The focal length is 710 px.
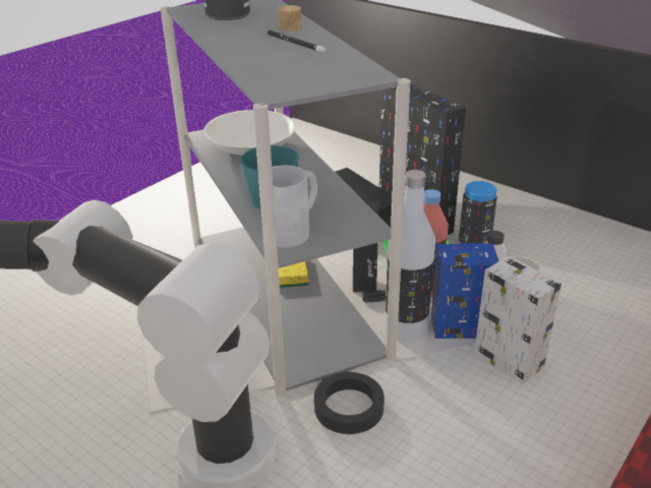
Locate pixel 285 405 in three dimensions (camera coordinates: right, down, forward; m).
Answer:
(-0.062, 0.248, 1.098)

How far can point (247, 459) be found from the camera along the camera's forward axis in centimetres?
96.8

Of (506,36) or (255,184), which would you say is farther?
(506,36)

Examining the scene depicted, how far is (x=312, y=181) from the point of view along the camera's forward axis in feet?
3.454

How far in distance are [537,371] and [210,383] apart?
561 millimetres

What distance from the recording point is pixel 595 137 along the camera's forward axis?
1.480m

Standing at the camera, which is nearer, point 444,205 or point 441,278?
point 441,278

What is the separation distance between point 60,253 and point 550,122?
1037 millimetres

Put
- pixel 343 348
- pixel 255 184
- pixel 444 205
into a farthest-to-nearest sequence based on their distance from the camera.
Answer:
pixel 444 205
pixel 343 348
pixel 255 184

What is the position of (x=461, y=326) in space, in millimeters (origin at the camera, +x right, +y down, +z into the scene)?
(230, 140, 1201)

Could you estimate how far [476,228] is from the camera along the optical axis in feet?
4.643

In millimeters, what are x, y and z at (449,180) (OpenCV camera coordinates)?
(247, -127, 1415)

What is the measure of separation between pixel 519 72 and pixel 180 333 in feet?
3.377

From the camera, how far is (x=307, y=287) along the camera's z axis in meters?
1.336

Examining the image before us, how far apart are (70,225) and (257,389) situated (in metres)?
0.379

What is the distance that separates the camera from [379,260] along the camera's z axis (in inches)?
55.93

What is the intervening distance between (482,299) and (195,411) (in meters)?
0.485

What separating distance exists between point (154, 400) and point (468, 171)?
0.963 metres

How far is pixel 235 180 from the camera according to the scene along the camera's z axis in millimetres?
1196

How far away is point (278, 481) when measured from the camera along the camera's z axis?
97.9 cm

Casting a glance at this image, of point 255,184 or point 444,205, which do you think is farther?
point 444,205

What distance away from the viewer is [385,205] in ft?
4.893

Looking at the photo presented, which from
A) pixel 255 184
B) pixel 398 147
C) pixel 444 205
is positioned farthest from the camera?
pixel 444 205
